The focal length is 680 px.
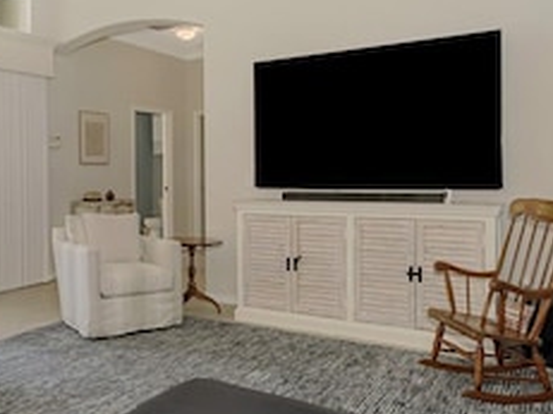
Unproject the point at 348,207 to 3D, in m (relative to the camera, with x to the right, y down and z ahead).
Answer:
(0.47, -0.01, 4.81)

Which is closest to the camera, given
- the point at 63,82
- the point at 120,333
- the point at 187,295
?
the point at 120,333

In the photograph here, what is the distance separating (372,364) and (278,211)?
141cm

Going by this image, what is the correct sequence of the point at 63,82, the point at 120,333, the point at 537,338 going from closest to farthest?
1. the point at 537,338
2. the point at 120,333
3. the point at 63,82

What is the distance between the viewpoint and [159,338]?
462cm

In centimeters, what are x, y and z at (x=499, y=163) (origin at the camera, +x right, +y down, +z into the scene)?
(140, -29, 457)

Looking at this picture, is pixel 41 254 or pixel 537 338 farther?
pixel 41 254

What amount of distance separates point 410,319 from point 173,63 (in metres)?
5.70

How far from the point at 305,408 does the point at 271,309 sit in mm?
3144

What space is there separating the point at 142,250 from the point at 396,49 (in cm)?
238

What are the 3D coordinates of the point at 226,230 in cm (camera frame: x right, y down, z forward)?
(-46, 20, 581)

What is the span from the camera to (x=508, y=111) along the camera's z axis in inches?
188

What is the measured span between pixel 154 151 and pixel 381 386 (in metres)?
5.95

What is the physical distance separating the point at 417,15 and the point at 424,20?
0.07 metres

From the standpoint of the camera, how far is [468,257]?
4.44 metres

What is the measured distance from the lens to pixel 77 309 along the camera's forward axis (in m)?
4.57

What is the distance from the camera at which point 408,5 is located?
5025 mm

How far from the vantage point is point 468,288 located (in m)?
4.14

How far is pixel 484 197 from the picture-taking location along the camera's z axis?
15.9 feet

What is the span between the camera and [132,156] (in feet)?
27.2

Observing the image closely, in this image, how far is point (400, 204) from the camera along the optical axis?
4.67m

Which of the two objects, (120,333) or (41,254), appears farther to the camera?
(41,254)
